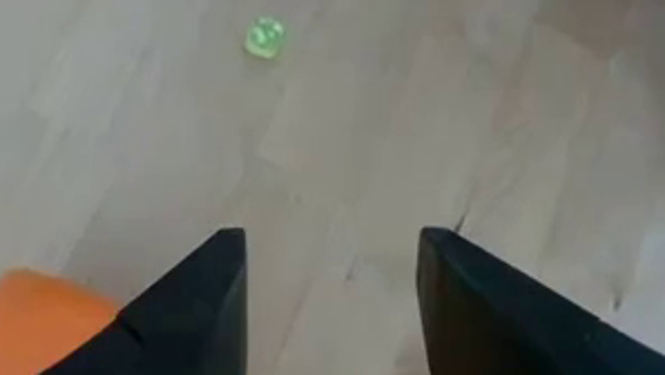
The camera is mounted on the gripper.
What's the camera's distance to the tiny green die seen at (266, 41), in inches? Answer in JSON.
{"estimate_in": 12.4}
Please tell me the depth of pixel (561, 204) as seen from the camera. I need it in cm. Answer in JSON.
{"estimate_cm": 35.6}
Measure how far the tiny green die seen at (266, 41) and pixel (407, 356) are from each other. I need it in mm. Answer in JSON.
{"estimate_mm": 148}
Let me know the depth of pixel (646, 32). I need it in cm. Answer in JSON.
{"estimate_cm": 39.0}
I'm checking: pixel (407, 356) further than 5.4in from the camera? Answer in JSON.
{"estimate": true}
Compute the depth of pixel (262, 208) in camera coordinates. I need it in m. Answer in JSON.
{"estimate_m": 0.303}
